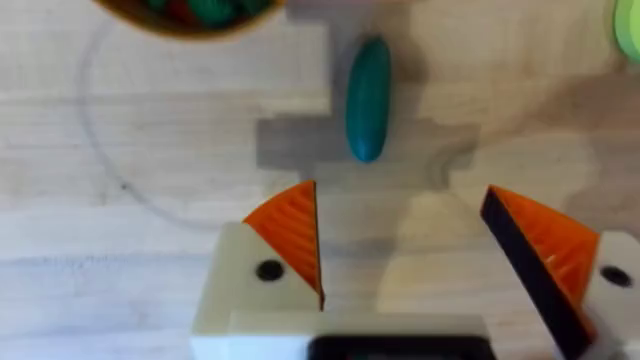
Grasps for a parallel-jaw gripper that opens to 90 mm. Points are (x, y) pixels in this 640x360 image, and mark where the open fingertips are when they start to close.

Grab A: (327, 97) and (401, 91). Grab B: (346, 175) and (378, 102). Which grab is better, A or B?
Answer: A

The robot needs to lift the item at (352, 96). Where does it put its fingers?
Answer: [[330, 102], [397, 101]]

